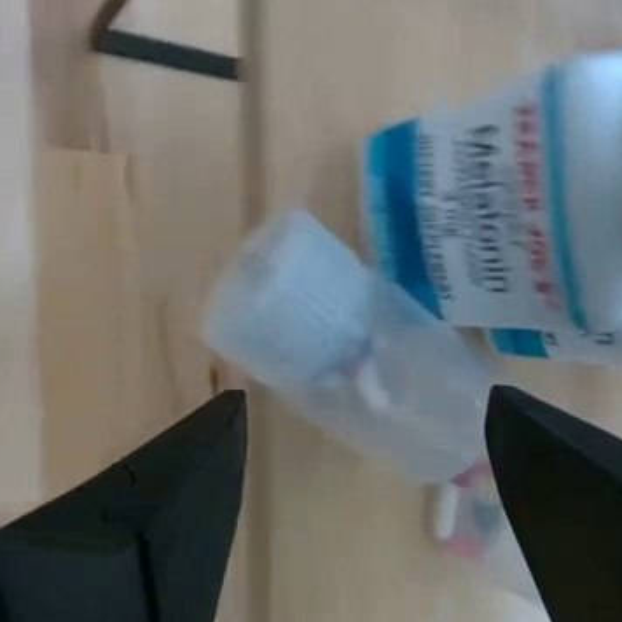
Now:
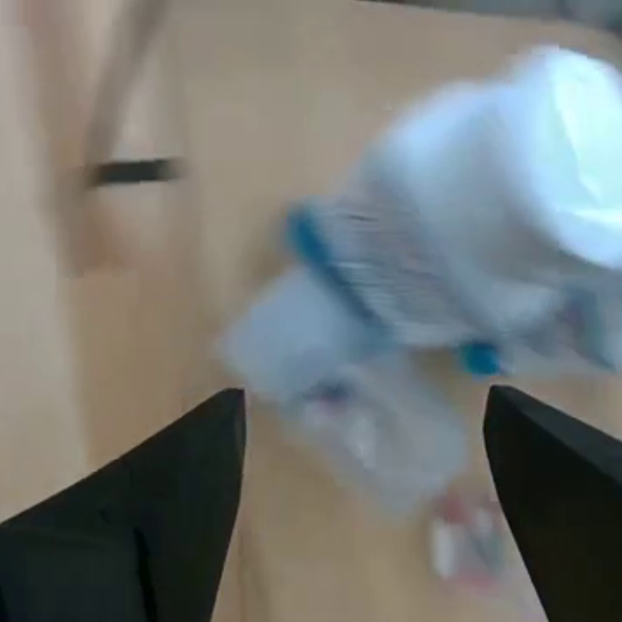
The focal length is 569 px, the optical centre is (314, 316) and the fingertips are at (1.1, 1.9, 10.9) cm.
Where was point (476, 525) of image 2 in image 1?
[476, 490]
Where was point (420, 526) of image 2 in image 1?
[425, 492]
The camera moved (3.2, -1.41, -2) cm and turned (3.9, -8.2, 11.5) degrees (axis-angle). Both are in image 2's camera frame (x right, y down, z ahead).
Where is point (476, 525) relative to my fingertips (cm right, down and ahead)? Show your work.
Same point in image 1: (476, 490)
Lens distortion: small
With the camera's turn undone = (476, 490) rotated by (-3.9, 8.2, -11.5) degrees = (612, 497)
Shift in x = 612 - 476 = 136 px
Pixels from centre = 612 - 314 = 298 px
Depth = (focal length × move right - pixels from centre × move ahead) / shift = (569 × 3.2 - 298 × (-2)) / 136 = (1820.8 - (-596)) / 136 = 2416.8 / 136 = 17.8 cm
Right of the camera = (x - centre x) × depth / focal length = (476 - 314) × 17.8 / 569 = 5.1 cm
Down from the camera = (y - centre y) × depth / focal length = (525 - 316) × 17.8 / 569 = 6.5 cm
Offset = (right, down, depth) - fingertips = (5.1, 6.5, 17.8) - (1.1, 1.9, 10.9) = (4.0, 4.6, 6.9) cm
Between the fingers? no
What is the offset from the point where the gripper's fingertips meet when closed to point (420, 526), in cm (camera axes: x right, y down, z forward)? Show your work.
Same point in image 1: (425, 492)
Lens distortion: small
With the camera's turn undone = (425, 492) rotated by (-3.9, 8.2, -11.5) degrees = (556, 508)
Shift in x = 556 - 420 = 136 px
Pixels from centre = 556 - 314 = 242 px
Depth = (focal length × move right - pixels from centre × move ahead) / shift = (569 × 3.2 - 242 × (-2)) / 136 = (1820.8 - (-484)) / 136 = 2304.8 / 136 = 16.9 cm
Right of the camera = (x - centre x) × depth / focal length = (420 - 314) × 16.9 / 569 = 3.1 cm
Down from the camera = (y - centre y) × depth / focal length = (526 - 316) × 16.9 / 569 = 6.2 cm
Offset = (right, down, depth) - fingertips = (3.1, 6.2, 16.9) - (1.1, 1.9, 10.9) = (2.0, 4.3, 6.0) cm
Between the fingers? no
